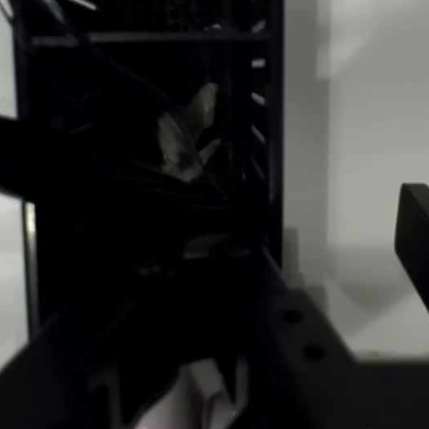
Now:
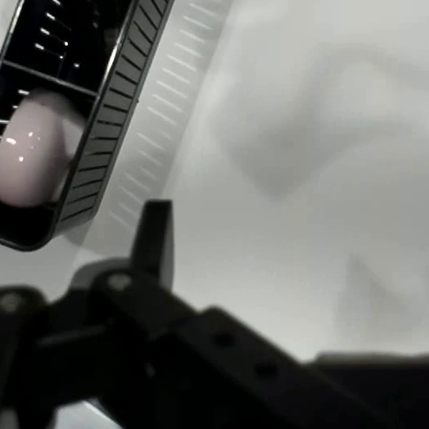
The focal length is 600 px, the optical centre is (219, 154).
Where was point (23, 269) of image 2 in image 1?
out of view
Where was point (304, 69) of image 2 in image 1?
out of view
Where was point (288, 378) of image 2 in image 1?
on the gripper
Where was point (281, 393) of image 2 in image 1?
on the gripper
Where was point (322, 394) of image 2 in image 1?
on the gripper
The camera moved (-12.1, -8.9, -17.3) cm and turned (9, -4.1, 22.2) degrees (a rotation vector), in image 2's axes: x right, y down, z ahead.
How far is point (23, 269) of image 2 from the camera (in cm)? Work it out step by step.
In image 1: out of view, so can't triangulate
Depth by eye ≈ 43.5 cm
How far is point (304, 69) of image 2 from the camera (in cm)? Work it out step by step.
In image 1: out of view, so can't triangulate
Depth by eye ≈ 42.8 cm
